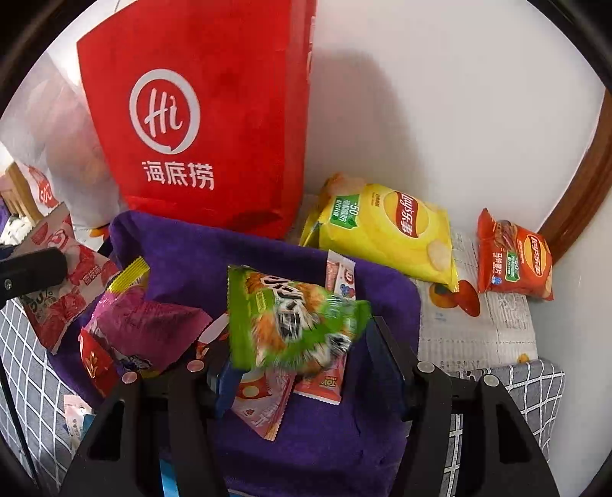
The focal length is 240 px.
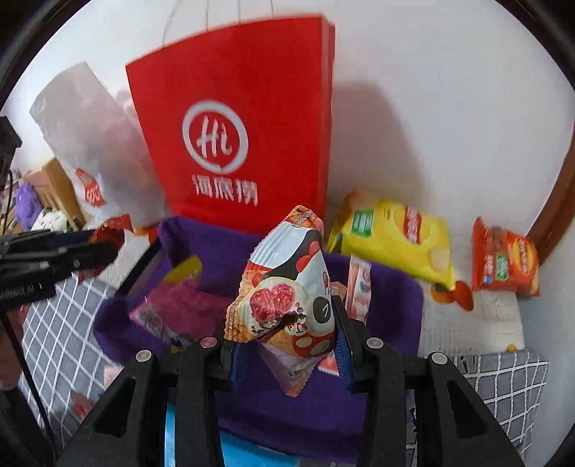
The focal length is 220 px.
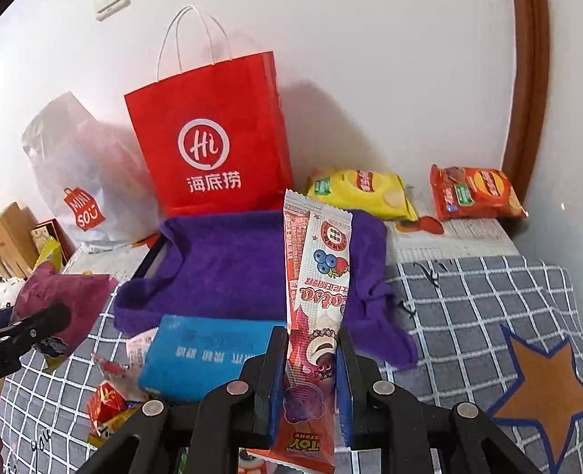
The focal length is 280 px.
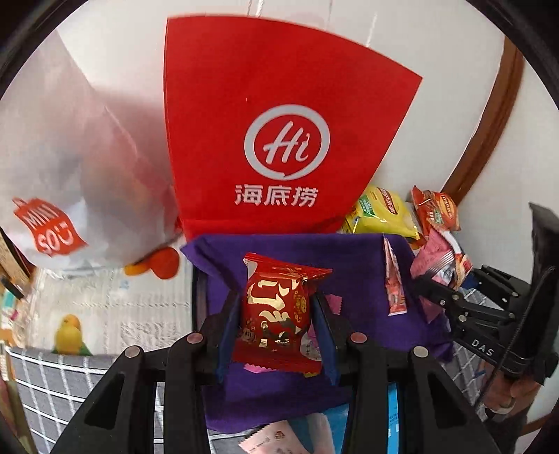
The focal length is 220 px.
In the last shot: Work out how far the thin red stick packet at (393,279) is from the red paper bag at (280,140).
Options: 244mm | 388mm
244mm
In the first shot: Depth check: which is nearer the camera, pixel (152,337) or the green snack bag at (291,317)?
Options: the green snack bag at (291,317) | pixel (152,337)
the green snack bag at (291,317)
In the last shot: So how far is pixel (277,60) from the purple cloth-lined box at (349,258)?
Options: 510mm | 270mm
270mm
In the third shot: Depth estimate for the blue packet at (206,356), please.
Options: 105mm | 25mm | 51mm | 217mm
217mm
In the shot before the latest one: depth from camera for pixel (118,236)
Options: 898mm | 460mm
460mm
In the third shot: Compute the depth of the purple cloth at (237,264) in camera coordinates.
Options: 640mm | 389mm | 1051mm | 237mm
389mm
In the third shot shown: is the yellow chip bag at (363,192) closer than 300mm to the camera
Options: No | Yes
No
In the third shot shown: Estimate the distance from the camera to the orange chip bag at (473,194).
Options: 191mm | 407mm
407mm
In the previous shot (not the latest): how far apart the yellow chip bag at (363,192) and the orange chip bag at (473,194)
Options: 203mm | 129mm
203mm
